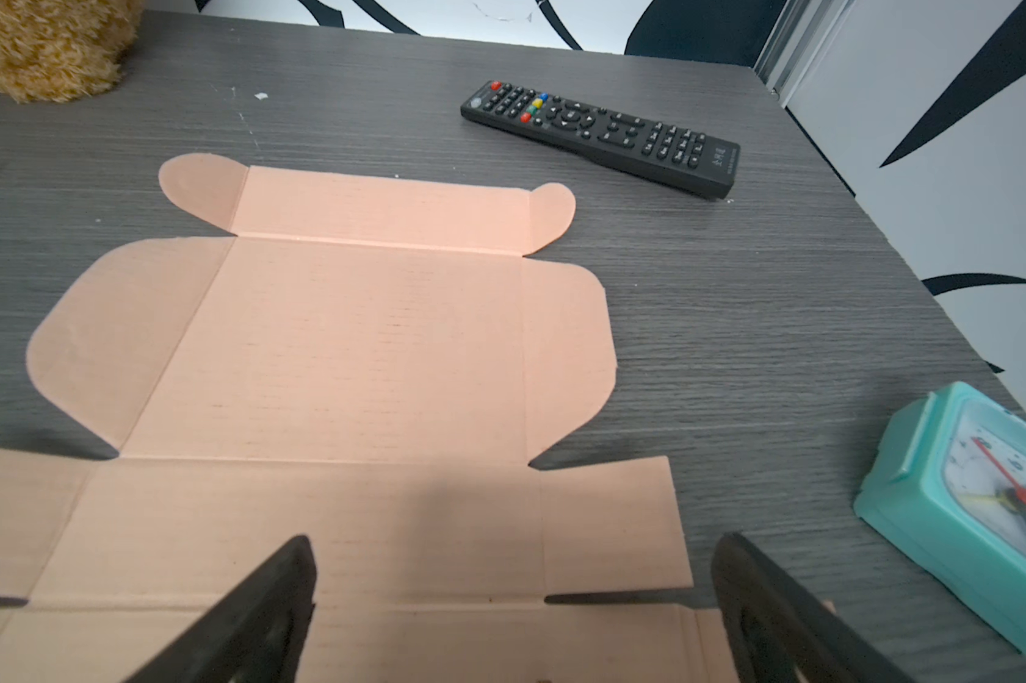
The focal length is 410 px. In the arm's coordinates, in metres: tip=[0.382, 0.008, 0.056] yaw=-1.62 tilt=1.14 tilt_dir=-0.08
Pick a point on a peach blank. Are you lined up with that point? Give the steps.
Peach blank: pixel (351, 343)
Going straight down, the gripper lands at: (504, 584)
Offset right in the image ≈ -0.064 m
Offset up in the image ≈ 0.080 m
Image right, in the arm's axes = (cos(yaw), sin(yaw)) = (cos(-1.62), sin(-1.62)) = (-0.049, -0.999)
Image up, in the arm's axes = (-sin(yaw), cos(yaw)) = (0.999, -0.049)
Move = offset right × image right + offset up × image up = -0.064 × (-0.049, -0.999) + 0.080 × (0.999, -0.049) = (0.083, 0.060) m
Goal = tip + move = (0.382, 0.008) + (0.083, 0.060) = (0.465, 0.068) m
Length of the move = √(0.083² + 0.060²) = 0.102 m
Lined up (within 0.02 m)? 0.102 ≥ 0.02, so no
